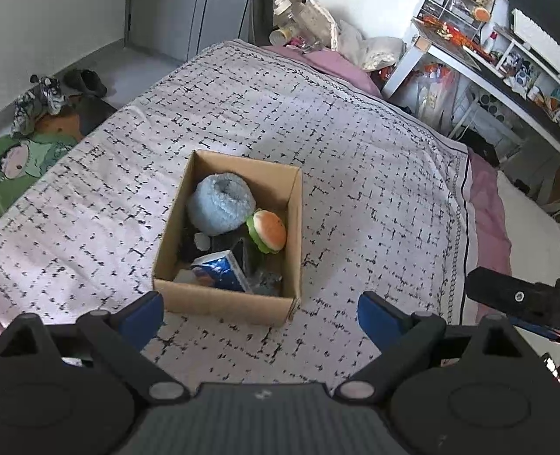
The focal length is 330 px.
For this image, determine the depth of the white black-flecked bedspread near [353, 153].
roughly 63.7 centimeters
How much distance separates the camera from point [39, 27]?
roughly 90.1 centimeters
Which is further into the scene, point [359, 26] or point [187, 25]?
point [187, 25]
